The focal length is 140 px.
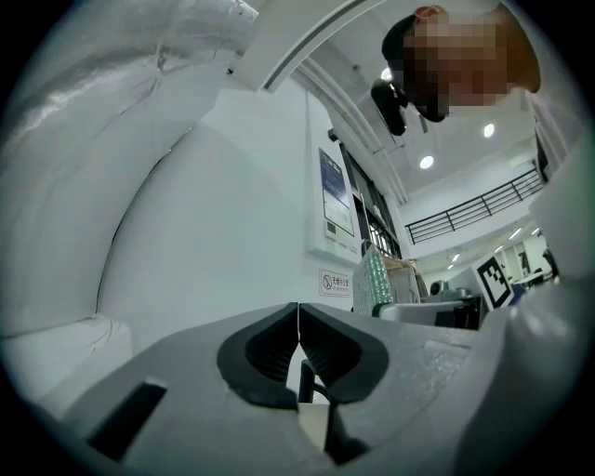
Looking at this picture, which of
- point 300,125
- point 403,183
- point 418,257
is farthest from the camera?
point 403,183

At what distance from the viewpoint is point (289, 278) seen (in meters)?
0.48

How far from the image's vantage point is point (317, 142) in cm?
104.5

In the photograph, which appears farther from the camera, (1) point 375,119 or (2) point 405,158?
(2) point 405,158

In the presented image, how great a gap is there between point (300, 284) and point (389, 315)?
43.1 centimetres

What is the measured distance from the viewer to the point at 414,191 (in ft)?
15.75

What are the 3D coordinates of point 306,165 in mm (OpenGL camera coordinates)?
(58, 449, -837)

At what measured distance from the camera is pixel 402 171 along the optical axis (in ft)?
14.02

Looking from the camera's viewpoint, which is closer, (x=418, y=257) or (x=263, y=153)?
(x=263, y=153)

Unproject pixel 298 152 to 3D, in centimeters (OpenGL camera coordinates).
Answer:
(1.1, 53.4, -83.1)

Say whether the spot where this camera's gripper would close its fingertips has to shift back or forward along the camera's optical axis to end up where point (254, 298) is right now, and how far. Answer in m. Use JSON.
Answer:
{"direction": "forward", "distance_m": 0.255}

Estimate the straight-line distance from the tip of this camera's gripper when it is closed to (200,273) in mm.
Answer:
303

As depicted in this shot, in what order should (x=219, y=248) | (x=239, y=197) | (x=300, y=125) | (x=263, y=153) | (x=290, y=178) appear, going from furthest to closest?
1. (x=300, y=125)
2. (x=290, y=178)
3. (x=263, y=153)
4. (x=239, y=197)
5. (x=219, y=248)

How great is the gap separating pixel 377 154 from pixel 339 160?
143.08 inches

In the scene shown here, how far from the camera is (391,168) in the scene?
3964 mm

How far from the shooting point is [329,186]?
856 millimetres

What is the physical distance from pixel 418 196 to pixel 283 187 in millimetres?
6305

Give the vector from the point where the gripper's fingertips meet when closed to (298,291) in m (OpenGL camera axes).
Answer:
(-0.002, -0.149, -0.373)

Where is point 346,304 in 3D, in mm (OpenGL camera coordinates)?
(248, -351, -647)

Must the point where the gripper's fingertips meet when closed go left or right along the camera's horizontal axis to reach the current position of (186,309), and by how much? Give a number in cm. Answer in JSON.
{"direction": "left", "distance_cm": 25.3}

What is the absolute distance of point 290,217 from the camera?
0.58 meters

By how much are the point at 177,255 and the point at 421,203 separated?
6.48 m

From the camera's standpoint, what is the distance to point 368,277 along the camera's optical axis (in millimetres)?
129

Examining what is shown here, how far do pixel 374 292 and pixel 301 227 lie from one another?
1.651ft

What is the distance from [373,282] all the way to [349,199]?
3.341ft

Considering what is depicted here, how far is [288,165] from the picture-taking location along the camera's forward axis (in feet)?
2.28
